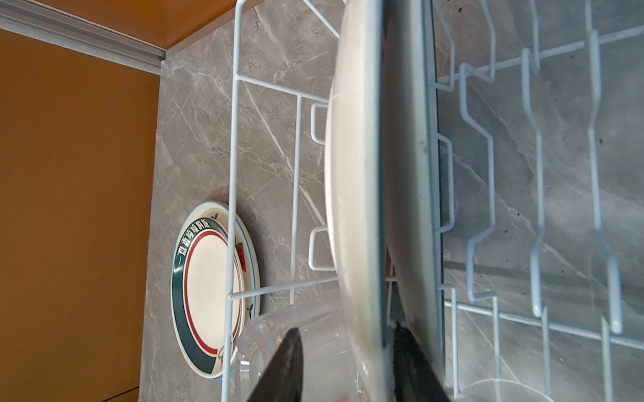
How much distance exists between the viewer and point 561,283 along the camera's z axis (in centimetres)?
18.0

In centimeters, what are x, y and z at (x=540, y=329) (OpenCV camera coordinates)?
(13.8, 7.5, 18.8)

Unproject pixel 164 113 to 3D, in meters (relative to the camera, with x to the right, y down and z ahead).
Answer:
(-0.294, -0.157, 0.586)

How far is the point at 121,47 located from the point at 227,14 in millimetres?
278

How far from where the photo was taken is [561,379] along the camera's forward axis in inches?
7.15

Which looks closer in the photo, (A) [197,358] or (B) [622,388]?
(B) [622,388]

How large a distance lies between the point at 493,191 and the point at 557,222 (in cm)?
4.0

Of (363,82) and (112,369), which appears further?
(112,369)

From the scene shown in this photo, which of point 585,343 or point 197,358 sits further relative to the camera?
point 197,358

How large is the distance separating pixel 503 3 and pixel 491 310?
0.665 feet

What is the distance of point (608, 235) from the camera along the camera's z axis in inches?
6.45

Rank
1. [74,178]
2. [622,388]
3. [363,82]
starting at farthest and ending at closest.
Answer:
[74,178] > [622,388] > [363,82]

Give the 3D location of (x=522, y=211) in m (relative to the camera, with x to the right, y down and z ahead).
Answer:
(0.133, 0.006, 0.193)

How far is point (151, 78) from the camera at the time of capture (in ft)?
2.131

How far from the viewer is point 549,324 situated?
183 mm

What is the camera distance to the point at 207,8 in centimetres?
48.7

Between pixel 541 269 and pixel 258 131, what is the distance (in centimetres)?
32.3

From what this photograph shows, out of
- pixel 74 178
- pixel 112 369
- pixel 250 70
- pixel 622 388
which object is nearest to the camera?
pixel 622 388

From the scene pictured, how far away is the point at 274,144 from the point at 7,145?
45.9cm

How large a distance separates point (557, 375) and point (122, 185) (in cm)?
70.2

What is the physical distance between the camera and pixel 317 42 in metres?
0.321

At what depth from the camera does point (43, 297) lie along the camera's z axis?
0.564 m

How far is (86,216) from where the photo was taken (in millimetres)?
593
